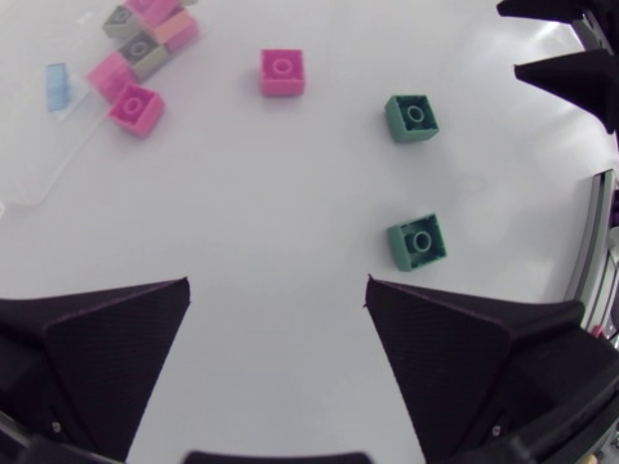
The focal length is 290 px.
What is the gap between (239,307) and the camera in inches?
7.25

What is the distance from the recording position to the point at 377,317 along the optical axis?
10.3 cm

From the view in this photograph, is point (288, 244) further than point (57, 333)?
Yes

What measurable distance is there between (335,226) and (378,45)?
0.170 m

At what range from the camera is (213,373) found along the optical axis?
17.7 centimetres

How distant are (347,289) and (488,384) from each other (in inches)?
5.80

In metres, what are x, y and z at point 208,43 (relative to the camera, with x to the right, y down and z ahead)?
(-0.083, -0.160, 0.200)

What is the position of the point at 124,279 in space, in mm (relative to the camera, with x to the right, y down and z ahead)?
(-129, 36, 175)

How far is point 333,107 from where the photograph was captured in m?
0.207

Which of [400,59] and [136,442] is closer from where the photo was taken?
[136,442]

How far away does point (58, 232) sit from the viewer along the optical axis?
0.169 meters

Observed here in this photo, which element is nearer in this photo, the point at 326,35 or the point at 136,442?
the point at 136,442

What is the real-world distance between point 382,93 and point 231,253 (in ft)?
0.559

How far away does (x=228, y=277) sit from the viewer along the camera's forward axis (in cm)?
18.5

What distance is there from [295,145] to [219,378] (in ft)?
0.566

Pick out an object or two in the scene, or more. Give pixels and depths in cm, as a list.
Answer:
- green bricks [412, 116]: 20.3 cm

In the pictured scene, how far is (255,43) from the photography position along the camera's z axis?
0.205 metres

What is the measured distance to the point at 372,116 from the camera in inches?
8.26
